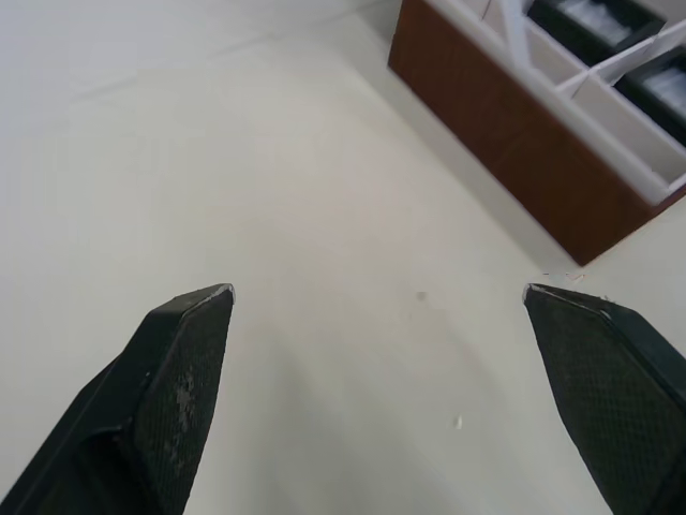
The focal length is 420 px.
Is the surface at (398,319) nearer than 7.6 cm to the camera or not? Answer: No.
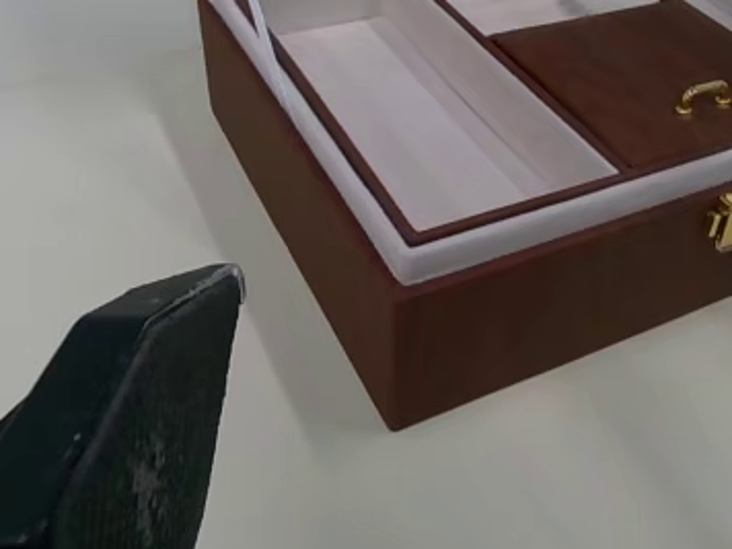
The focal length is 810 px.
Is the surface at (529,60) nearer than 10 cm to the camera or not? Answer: No.
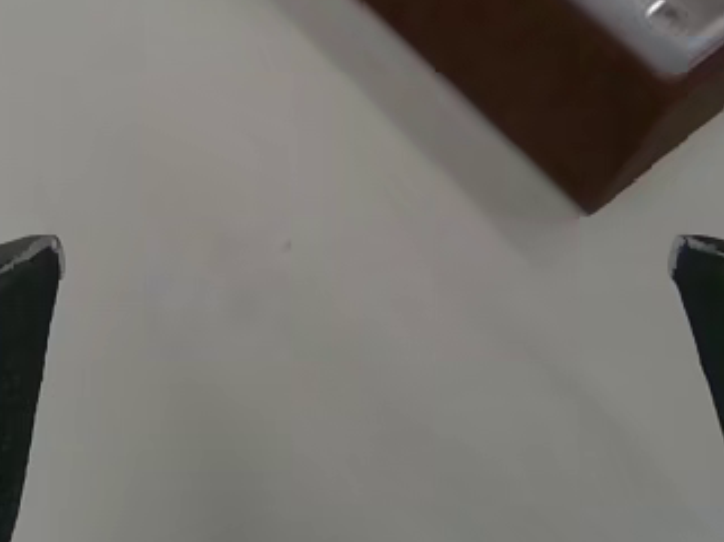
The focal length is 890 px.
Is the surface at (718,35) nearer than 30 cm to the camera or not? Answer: Yes.
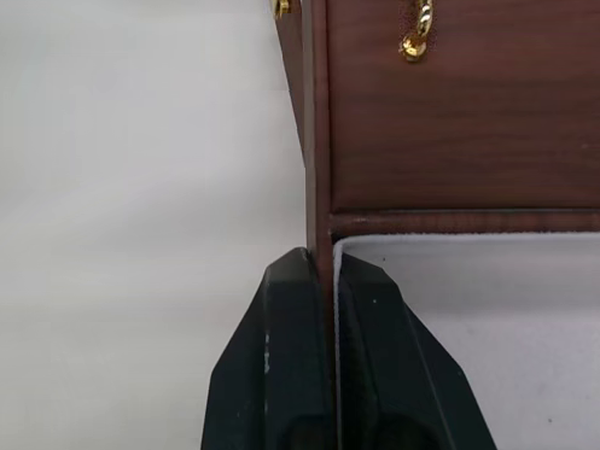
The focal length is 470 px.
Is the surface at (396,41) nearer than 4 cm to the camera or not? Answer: No.
